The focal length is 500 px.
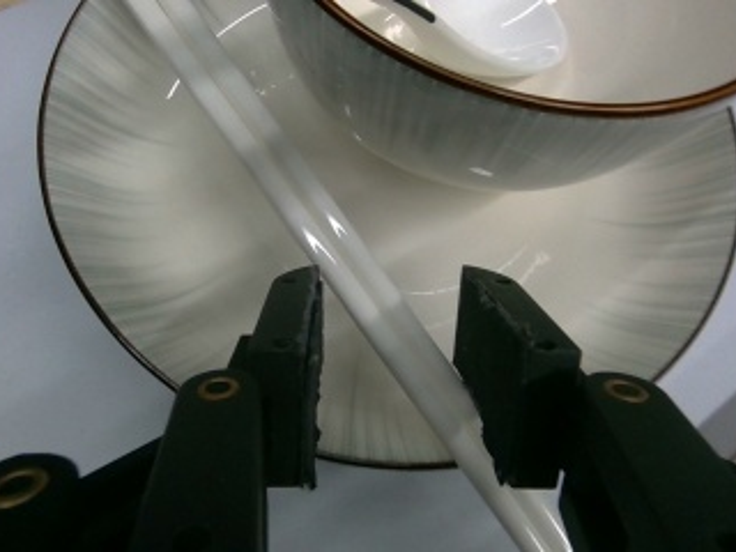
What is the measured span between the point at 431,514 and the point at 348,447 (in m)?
0.053

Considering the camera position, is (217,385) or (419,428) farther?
(419,428)

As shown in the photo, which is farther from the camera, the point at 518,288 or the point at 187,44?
the point at 187,44

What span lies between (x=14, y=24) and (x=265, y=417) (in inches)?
6.86

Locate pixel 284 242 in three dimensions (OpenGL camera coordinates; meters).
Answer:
(-0.024, 0.009, -0.140)

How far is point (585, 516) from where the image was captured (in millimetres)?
67

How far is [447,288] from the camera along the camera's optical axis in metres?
0.141

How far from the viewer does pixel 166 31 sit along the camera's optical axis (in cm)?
11.5

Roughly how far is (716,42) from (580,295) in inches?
2.56

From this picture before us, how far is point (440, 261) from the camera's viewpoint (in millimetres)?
143

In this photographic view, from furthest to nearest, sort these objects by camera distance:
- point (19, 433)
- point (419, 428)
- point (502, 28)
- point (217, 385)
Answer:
point (502, 28) → point (19, 433) → point (419, 428) → point (217, 385)

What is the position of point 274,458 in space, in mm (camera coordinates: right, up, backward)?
(-14, -27, -73)

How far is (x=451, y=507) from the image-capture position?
0.435 feet

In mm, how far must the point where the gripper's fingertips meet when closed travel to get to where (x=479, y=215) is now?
51

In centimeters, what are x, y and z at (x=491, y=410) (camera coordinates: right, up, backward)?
(2.0, -2.2, -8.2)

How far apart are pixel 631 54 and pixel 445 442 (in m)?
0.113

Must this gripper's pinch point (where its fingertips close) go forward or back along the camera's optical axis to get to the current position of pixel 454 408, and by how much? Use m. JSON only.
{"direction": "back", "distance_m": 0.022}

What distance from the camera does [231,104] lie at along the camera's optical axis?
111 mm

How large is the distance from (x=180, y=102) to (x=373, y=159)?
0.199 ft

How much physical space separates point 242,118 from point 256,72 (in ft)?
0.178

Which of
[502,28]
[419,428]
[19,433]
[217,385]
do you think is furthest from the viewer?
[502,28]

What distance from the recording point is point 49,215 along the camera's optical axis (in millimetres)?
110

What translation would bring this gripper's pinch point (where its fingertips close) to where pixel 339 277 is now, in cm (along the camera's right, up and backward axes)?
(-1.1, 0.7, 1.4)

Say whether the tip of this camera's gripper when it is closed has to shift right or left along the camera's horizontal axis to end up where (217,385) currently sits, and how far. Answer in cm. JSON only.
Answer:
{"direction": "left", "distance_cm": 2.6}

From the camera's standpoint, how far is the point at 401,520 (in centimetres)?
13.0

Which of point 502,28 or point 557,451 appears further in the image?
point 502,28

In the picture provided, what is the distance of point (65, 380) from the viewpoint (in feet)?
0.428
